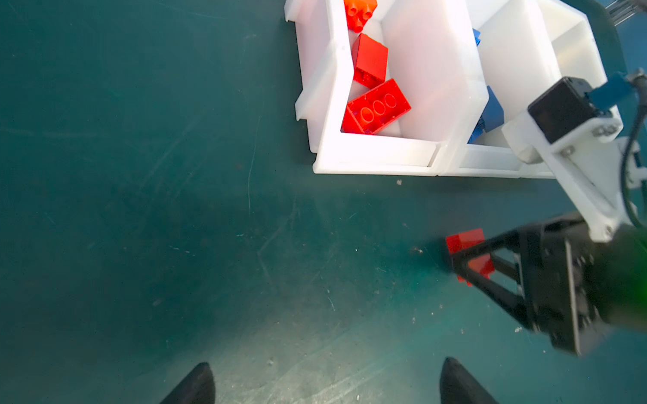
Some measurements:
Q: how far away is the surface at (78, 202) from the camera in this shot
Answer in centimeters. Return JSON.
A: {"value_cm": 16.7}
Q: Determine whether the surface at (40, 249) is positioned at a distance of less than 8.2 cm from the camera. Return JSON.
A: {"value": false}
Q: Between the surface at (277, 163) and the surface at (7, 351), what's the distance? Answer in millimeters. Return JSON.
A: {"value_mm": 172}
